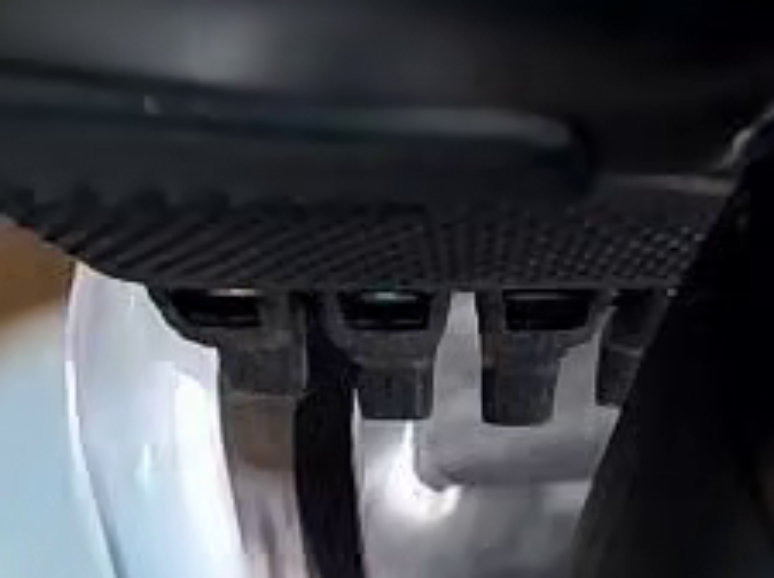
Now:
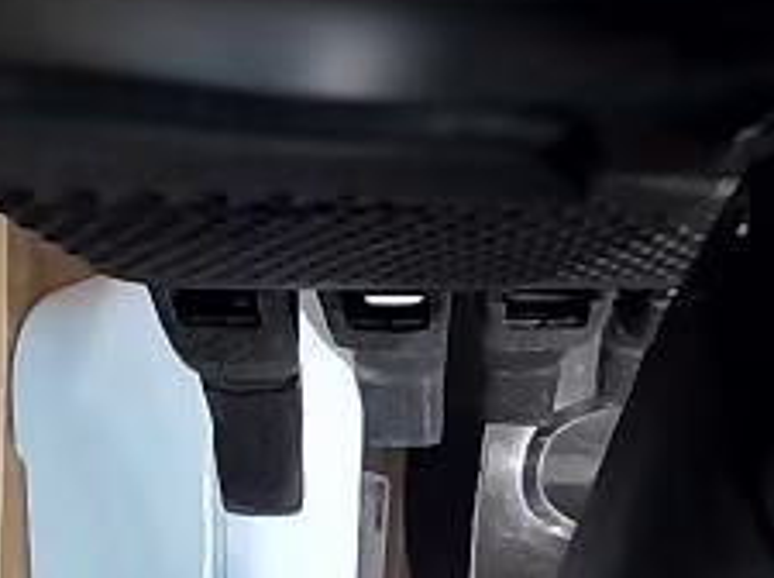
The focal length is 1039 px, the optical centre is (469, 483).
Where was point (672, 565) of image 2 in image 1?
on the gripper
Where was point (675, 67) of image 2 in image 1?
on the gripper
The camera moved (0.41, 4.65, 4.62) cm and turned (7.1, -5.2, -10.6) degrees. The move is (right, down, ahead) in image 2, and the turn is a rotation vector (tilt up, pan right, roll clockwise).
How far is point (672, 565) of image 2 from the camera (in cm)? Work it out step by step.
Match in image 1: it moves with the camera, so can't triangulate
Estimated depth ≈ 6.7 cm
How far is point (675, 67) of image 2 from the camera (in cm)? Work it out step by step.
Match in image 1: it moves with the camera, so can't triangulate
Estimated depth ≈ 5.7 cm
